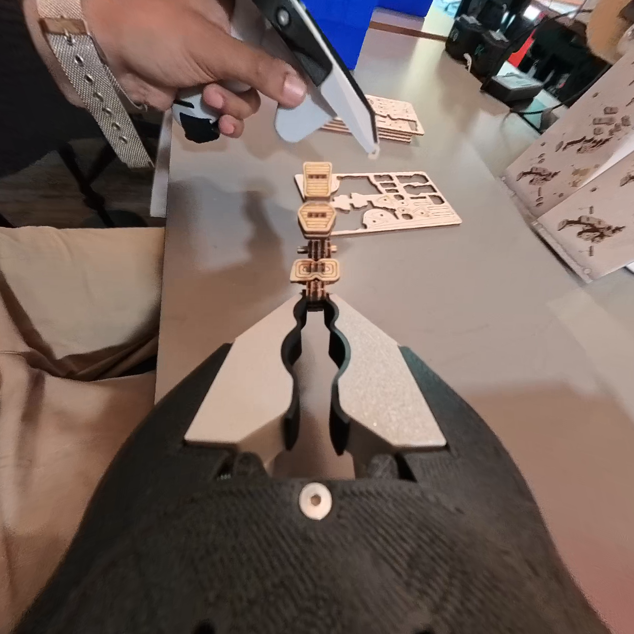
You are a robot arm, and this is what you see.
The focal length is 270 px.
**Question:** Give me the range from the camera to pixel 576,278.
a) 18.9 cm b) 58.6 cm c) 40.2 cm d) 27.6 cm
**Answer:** d)

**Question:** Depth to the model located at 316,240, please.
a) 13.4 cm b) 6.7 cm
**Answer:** a)

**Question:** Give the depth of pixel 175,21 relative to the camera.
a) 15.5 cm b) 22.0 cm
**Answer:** a)

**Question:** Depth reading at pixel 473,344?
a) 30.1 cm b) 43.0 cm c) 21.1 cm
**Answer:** c)

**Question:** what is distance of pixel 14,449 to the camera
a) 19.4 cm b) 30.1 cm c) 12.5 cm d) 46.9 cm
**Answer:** a)

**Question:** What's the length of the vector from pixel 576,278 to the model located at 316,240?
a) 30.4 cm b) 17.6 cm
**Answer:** a)

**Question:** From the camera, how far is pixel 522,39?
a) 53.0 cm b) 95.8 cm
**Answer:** a)

